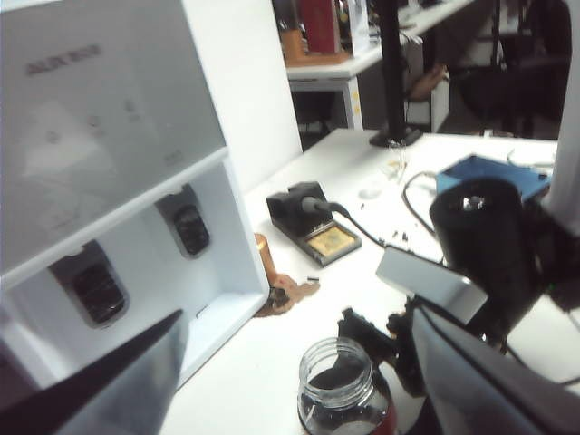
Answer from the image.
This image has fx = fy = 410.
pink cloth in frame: no
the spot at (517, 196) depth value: 27.2cm
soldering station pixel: (313, 227)
